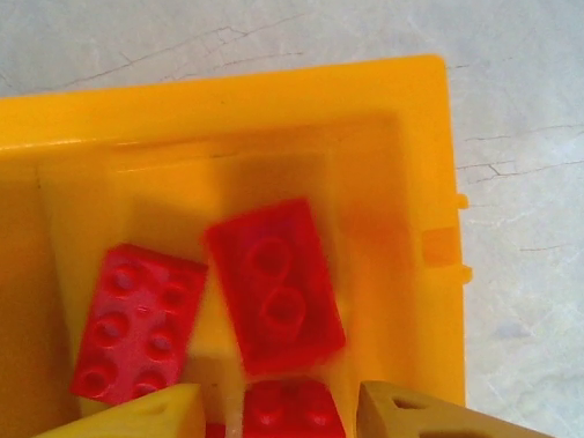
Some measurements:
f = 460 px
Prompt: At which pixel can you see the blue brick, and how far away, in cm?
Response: No blue brick visible.

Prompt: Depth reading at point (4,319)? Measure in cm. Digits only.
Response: 12.3

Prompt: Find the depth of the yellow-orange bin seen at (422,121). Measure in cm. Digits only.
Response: 8.3

